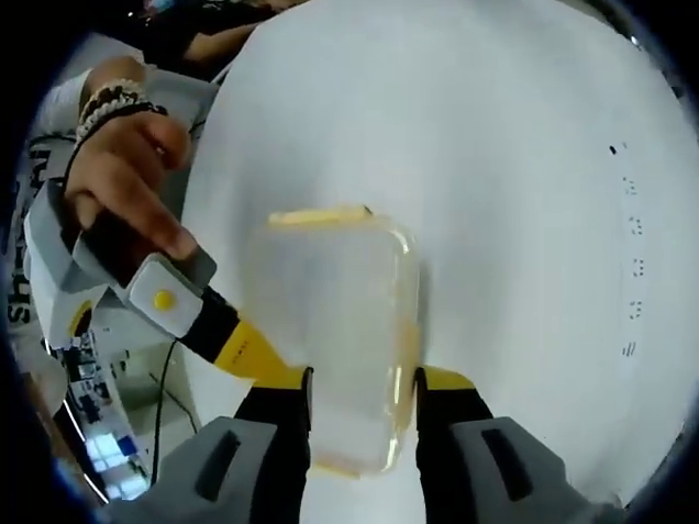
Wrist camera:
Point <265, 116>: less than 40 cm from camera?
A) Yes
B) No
A)
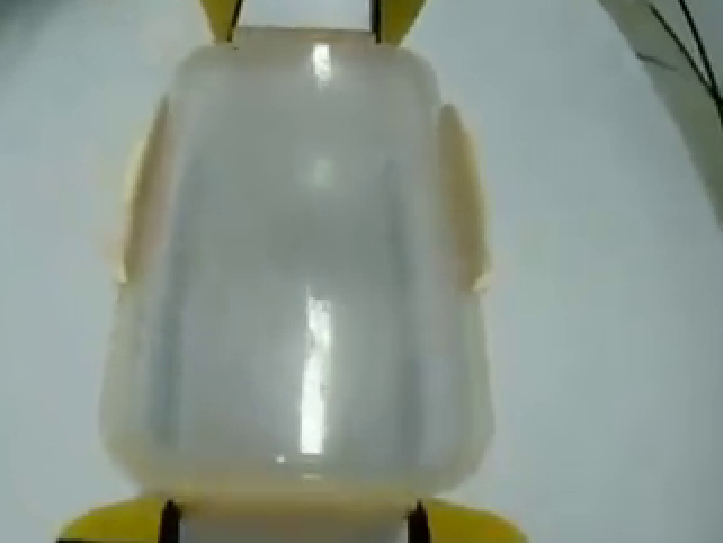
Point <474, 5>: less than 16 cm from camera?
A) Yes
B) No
B)
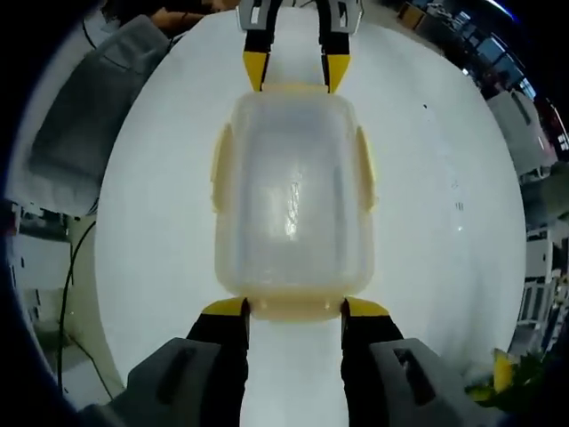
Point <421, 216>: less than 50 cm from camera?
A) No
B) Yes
B)
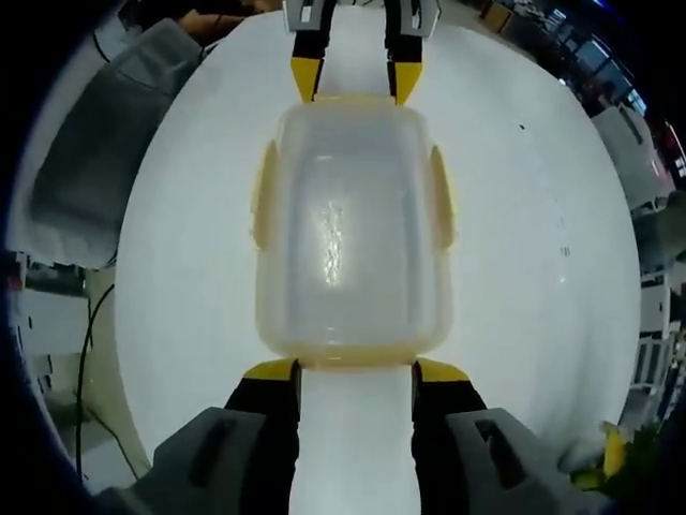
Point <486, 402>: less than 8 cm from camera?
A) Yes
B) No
B)
